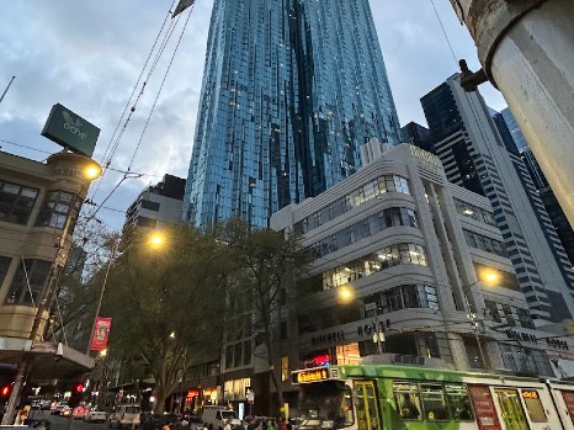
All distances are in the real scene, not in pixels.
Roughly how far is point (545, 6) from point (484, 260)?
4181 centimetres

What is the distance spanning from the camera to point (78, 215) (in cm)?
2076

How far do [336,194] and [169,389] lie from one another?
24.2 metres

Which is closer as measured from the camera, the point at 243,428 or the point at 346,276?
the point at 243,428

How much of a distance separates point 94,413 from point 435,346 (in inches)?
1421

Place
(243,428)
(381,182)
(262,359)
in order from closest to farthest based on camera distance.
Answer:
(243,428) < (381,182) < (262,359)

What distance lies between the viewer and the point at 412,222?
35.9 metres

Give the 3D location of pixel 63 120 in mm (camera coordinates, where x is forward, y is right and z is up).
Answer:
(21553, -12551, 5315)

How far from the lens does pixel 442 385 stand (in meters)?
12.4

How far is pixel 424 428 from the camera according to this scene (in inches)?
451

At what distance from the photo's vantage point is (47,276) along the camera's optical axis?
1840cm

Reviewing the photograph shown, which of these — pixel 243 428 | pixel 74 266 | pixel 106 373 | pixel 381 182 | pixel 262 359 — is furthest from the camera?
pixel 106 373

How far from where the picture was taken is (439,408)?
12.0m

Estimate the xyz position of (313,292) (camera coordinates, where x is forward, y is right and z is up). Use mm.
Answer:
(41208, 2608, -7844)

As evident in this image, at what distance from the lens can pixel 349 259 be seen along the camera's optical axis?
38.2 meters

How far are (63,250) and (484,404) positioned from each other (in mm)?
18873

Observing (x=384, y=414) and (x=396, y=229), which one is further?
(x=396, y=229)

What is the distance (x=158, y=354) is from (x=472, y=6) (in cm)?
3320

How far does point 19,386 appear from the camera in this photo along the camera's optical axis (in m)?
15.5

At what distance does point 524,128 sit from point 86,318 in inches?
1241

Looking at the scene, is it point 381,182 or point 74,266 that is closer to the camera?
point 74,266

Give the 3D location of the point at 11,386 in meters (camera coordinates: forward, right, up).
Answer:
(15.87, -11.15, -6.92)

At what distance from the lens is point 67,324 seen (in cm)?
2770
